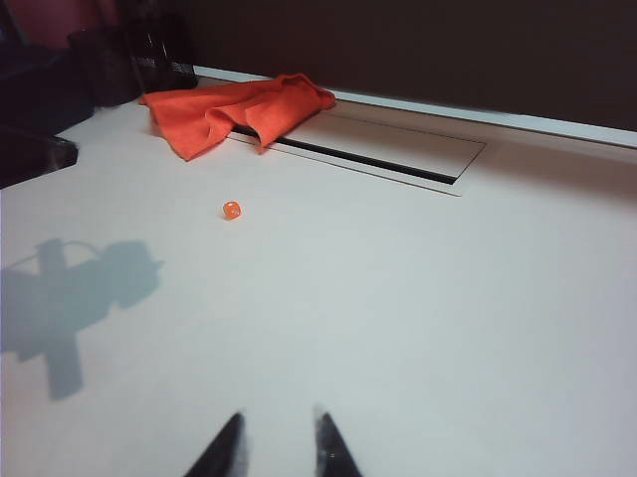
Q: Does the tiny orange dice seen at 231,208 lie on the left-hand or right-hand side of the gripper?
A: Left
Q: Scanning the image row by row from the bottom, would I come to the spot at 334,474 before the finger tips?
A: Yes
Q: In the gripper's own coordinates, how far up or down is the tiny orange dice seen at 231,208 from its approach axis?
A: 4.4in down
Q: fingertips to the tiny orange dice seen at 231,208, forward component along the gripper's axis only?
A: Approx. 11.9in
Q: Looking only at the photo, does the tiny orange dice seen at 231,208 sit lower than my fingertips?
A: No
